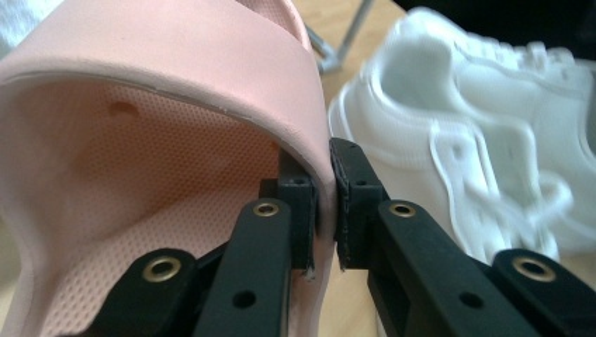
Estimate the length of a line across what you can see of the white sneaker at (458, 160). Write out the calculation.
True size ≈ 14.6 cm
Endpoints: (366, 68), (555, 256)
Size in pixels = √((555 - 366)² + (256 - 68)²) = 267 px
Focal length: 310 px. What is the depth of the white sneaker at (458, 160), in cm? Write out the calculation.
Depth = focal length × true size / size in pixels = 310 × 14.6 / 267 = 17.0 cm
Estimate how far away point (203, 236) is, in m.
0.137
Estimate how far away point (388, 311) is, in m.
0.072
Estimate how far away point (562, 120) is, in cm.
22.2
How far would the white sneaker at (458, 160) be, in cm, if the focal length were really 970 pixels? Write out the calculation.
Depth = focal length × true size / size in pixels = 970 × 14.6 / 267 = 53.0 cm
